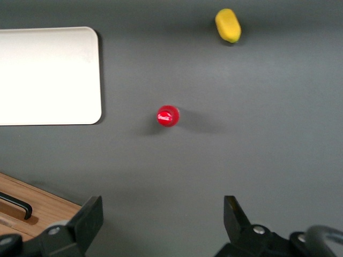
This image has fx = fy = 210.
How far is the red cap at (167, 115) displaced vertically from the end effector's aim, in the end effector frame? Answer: 0.041 m up
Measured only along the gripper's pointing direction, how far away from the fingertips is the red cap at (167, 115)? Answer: 0.338 m
